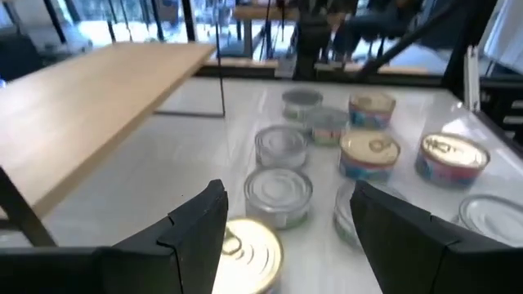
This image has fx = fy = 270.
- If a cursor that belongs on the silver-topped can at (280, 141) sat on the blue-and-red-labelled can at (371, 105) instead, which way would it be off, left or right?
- right
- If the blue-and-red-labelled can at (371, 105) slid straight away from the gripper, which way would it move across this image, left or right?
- right
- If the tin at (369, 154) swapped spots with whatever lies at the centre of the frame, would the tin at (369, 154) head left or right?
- left
